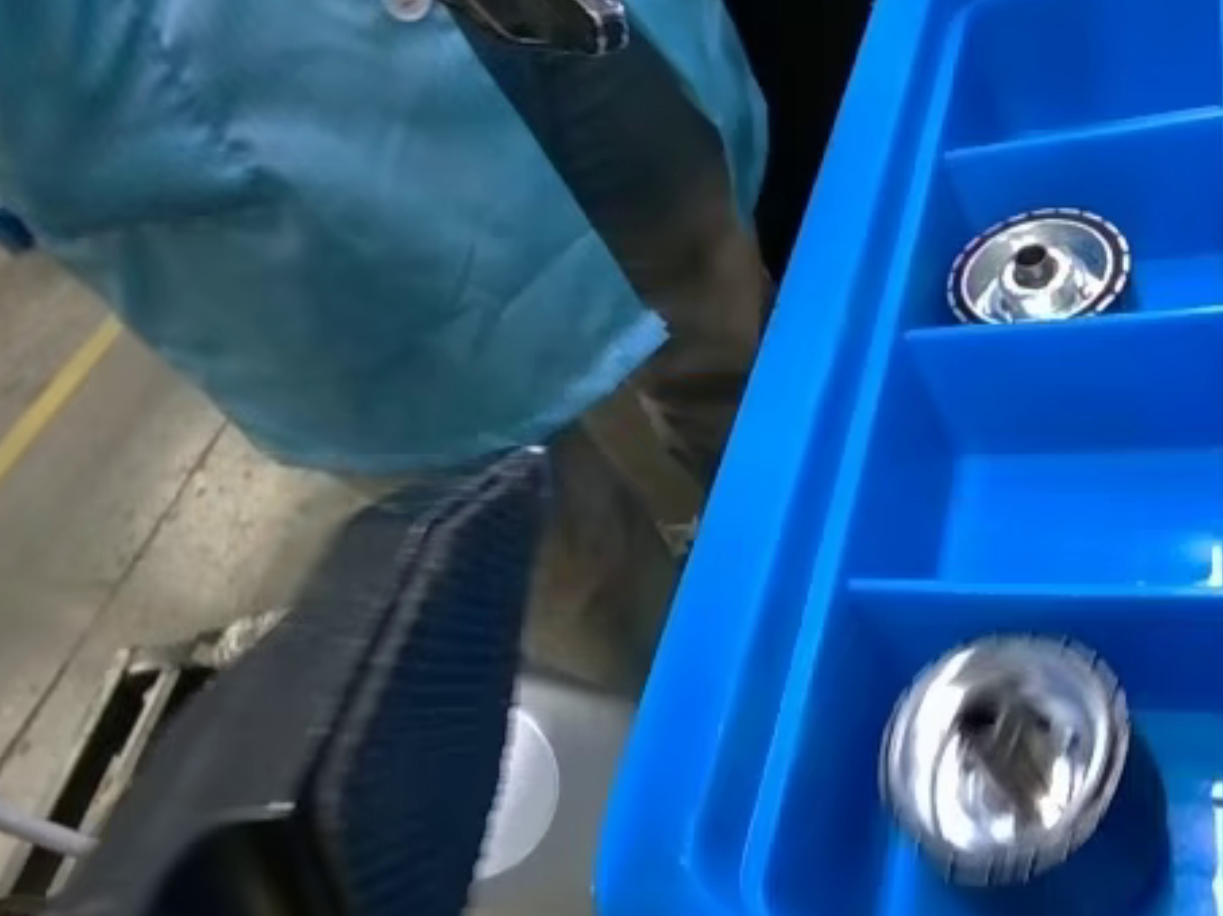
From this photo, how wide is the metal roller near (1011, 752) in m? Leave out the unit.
0.035
